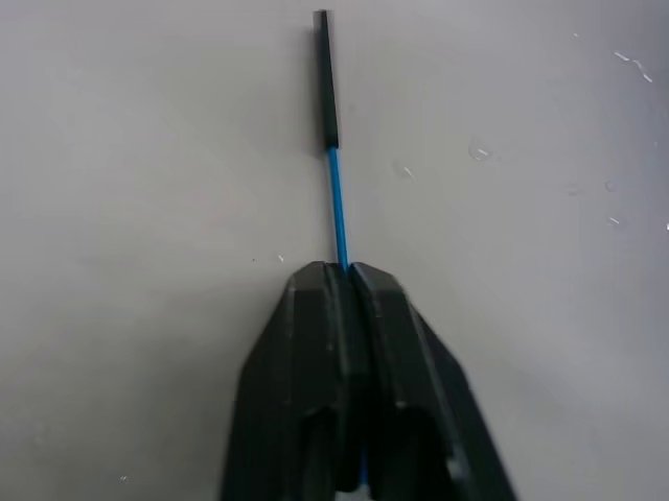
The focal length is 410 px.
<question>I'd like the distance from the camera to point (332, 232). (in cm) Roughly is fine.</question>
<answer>11 cm</answer>
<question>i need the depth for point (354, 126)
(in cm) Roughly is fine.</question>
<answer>12 cm</answer>
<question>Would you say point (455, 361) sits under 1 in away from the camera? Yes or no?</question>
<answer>no</answer>
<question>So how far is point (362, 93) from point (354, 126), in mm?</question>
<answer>11 mm</answer>
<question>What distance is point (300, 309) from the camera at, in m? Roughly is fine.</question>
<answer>0.07 m</answer>
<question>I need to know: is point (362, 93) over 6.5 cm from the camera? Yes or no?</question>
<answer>yes</answer>
